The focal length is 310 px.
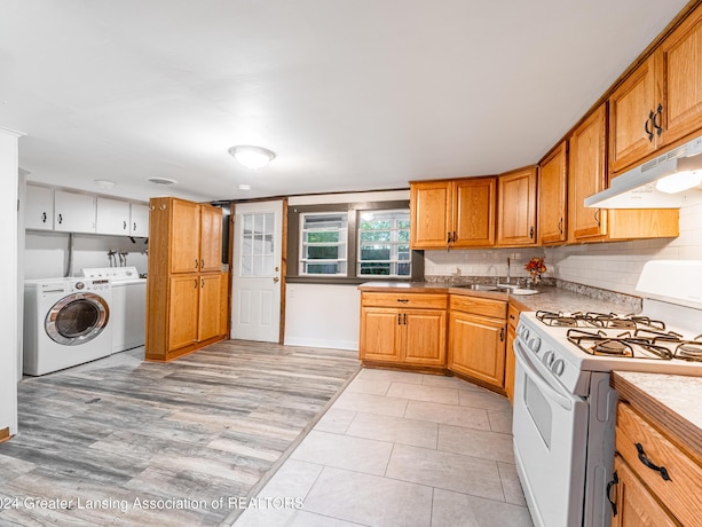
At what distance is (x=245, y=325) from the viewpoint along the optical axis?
464cm

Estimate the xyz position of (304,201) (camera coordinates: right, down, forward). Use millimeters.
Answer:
(-659, -874, 4368)

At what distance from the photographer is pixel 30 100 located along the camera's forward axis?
69.6 inches

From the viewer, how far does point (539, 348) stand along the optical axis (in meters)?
1.36

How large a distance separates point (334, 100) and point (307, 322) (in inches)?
125

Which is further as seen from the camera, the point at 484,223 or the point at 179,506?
the point at 484,223

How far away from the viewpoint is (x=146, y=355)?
144 inches

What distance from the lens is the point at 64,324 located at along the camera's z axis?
3370mm

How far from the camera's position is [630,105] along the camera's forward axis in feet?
4.84

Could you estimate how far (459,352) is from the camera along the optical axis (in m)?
3.10

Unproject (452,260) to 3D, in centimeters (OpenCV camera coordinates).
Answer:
(125, -3, 381)

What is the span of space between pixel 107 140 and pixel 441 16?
2.51 meters

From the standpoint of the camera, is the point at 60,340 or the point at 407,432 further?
the point at 60,340

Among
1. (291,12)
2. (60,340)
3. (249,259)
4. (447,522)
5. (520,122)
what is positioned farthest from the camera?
(249,259)

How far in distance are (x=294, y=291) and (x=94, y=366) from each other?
7.81 ft

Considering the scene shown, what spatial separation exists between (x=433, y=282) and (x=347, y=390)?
1.70 m

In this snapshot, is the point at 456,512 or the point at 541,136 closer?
the point at 456,512

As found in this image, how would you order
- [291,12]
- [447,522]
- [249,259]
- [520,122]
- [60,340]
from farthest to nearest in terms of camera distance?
[249,259] > [60,340] > [520,122] > [447,522] > [291,12]

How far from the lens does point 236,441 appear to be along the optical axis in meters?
2.07

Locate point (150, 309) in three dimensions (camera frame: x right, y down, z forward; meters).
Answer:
(-2.38, 0.55, 3.70)

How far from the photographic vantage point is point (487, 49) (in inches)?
52.2

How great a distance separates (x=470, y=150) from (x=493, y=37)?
4.53 ft

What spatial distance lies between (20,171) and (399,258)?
4035 millimetres
